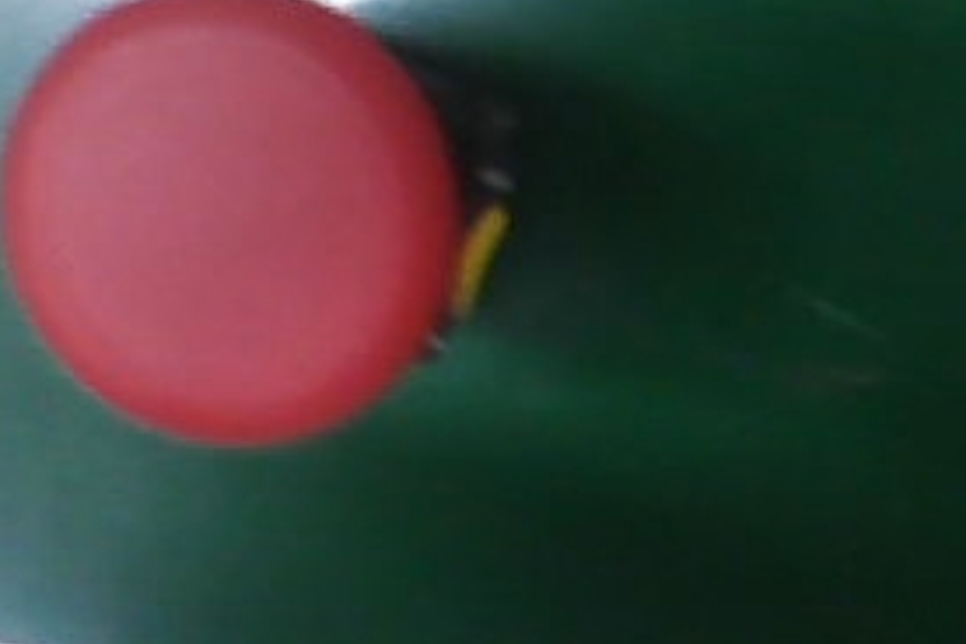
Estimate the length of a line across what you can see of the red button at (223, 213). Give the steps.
True size ~ 3.5 cm
Edges: (1, 213), (456, 213)
Apparent size = 456 - 1 = 455 px
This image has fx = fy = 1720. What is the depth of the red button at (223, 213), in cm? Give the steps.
Distance from the camera = focal length * true size / apparent size = 1720 * 3.5 / 455 = 13.2 cm
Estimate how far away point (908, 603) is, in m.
0.225
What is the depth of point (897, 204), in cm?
21.8
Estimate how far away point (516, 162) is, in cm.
21.9
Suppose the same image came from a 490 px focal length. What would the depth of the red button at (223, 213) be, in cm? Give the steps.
Distance from the camera = focal length * true size / apparent size = 490 * 3.5 / 455 = 3.8 cm
